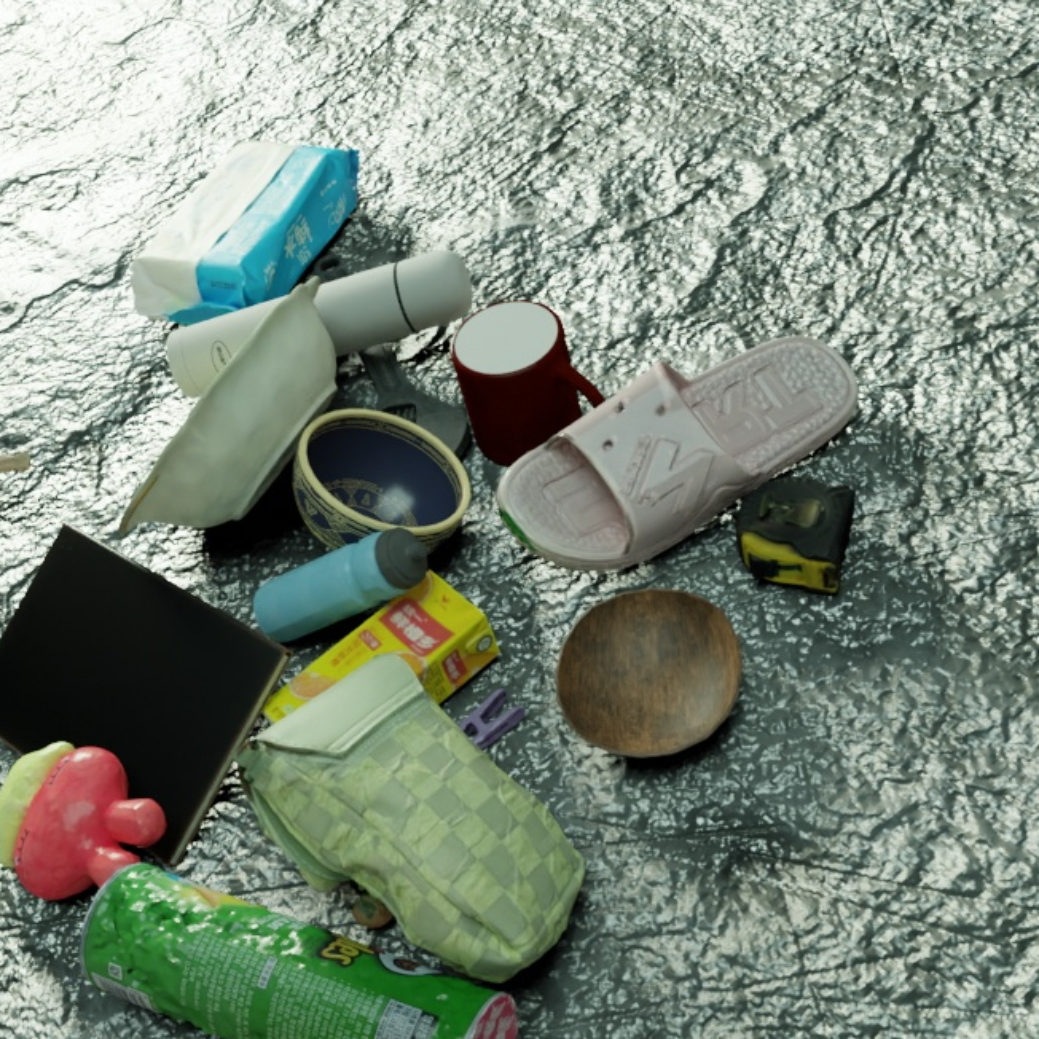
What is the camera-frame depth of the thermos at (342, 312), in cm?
105.2
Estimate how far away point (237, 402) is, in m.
0.93
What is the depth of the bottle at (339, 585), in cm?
88.0
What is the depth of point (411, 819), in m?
0.70
